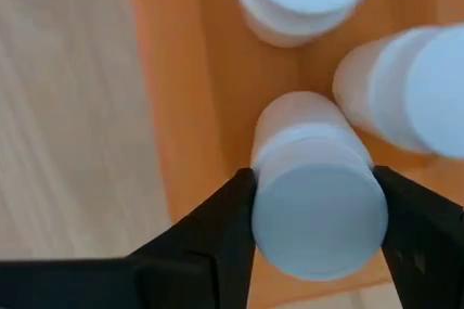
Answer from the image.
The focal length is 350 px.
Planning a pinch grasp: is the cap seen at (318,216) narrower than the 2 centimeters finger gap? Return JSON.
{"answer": false}

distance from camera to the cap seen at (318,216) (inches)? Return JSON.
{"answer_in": 3.3}

